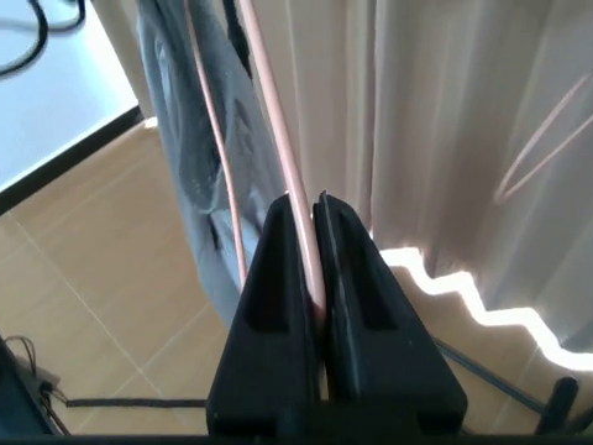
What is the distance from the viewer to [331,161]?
1079 mm

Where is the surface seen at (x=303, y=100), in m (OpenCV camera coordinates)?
(0.016, -0.289, 0.952)

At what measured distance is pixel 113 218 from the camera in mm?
1727

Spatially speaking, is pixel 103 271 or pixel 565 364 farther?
pixel 103 271

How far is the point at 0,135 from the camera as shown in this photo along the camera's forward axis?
1.754 meters

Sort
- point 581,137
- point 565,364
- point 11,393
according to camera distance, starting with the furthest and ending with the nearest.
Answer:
point 565,364 > point 581,137 > point 11,393

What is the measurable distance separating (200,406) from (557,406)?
36.87 inches

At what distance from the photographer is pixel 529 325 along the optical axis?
1.061 metres

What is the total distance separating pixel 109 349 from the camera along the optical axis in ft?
4.411

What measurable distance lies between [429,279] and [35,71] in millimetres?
1848

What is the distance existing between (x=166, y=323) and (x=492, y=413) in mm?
1014

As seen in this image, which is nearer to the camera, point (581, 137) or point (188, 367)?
point (581, 137)

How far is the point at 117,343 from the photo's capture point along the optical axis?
4.440 ft

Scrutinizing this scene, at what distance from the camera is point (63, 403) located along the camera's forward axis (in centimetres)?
124.6

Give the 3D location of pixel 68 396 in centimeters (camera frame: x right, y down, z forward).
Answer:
(-74.0, 56.4, 126.4)

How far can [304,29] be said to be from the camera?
78.2cm

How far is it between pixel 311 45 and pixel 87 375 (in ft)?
4.042

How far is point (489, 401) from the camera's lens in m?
1.015

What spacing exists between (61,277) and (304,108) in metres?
1.238

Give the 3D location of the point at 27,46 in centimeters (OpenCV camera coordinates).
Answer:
(-115.0, -75.5, 165.6)

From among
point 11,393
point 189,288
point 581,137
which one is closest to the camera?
point 11,393

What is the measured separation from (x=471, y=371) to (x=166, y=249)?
114.1cm

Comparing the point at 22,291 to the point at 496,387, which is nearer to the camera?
the point at 496,387
